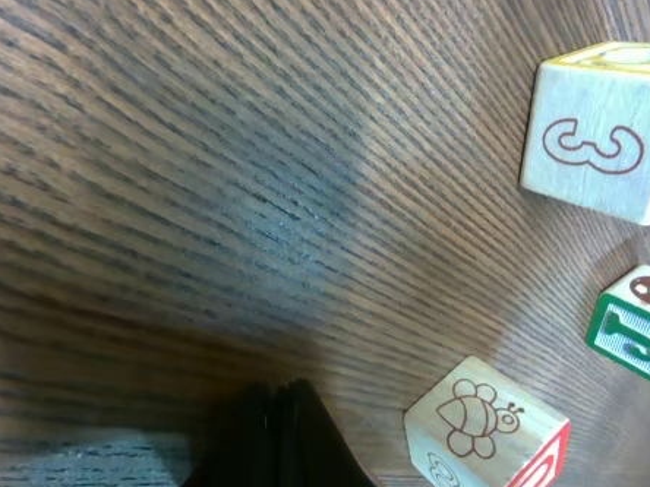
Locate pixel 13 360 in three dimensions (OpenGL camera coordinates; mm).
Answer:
(-43, -16, -62)

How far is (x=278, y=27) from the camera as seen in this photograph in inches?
2.64

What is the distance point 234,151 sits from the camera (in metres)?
0.071

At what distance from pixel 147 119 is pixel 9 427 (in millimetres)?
49

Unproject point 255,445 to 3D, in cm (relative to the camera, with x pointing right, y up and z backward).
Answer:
(-1.0, -2.9, -6.7)

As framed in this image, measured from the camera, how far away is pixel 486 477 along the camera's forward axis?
0.392ft

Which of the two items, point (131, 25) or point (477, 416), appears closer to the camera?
point (131, 25)

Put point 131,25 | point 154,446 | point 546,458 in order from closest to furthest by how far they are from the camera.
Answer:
point 131,25 → point 154,446 → point 546,458

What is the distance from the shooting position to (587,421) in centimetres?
27.4

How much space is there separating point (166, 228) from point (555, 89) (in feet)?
0.292

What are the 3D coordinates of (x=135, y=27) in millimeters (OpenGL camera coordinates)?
(-23, 26, -55)

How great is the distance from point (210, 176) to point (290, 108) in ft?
0.055

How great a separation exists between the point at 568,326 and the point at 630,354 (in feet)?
0.096

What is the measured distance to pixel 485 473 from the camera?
0.395 feet

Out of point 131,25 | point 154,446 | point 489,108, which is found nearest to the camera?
point 131,25

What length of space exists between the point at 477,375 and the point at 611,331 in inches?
3.62

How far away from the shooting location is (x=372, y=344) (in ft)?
0.375

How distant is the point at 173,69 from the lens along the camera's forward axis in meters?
0.060

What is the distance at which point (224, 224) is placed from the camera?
0.245 feet

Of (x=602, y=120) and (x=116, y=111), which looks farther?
(x=602, y=120)

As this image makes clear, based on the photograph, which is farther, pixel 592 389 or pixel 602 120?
pixel 592 389

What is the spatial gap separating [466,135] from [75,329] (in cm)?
8.4

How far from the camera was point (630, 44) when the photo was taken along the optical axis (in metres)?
0.116
